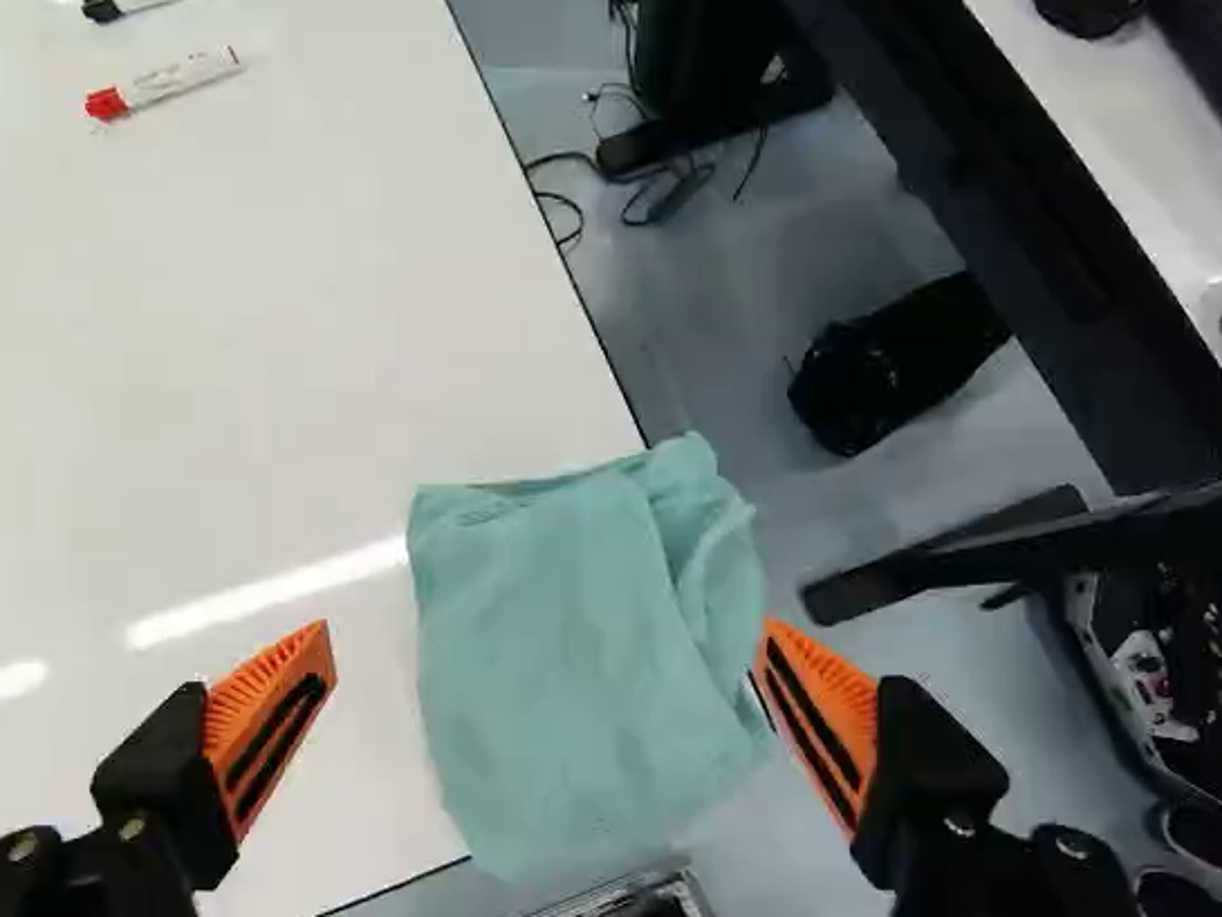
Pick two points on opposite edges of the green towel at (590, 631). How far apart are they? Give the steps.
Physical size ~ 18.3 cm
Opposite edges: (562, 477), (632, 850)
Size in the image = sqrt((632 - 562)**2 + (850 - 477)**2) = 380 px
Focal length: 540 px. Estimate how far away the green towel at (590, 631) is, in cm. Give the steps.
Distance from the camera = focal length * physical size / size in the image = 540 * 18.3 / 380 = 26.0 cm
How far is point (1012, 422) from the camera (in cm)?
112.6
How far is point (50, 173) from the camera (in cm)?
40.0
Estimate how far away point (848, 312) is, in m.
1.189
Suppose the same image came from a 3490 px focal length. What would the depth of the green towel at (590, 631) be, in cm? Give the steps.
Distance from the camera = focal length * physical size / size in the image = 3490 * 18.3 / 380 = 168.1 cm
